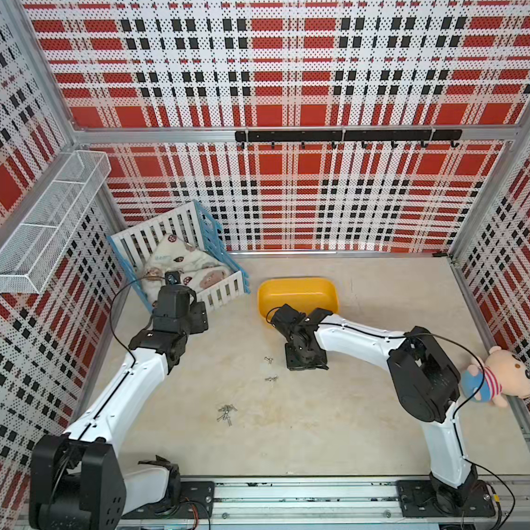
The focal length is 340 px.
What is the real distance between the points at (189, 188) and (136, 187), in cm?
16.5
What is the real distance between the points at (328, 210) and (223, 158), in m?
0.385
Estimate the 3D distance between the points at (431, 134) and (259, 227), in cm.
60.3
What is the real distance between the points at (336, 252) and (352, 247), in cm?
6.2
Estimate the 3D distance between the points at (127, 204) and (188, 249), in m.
0.245
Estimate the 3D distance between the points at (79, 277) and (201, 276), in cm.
33.9
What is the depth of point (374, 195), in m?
1.107
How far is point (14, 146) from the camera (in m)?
0.733
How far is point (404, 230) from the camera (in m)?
1.215
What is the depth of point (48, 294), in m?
0.839
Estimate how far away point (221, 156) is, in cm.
98.9
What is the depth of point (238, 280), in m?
1.061
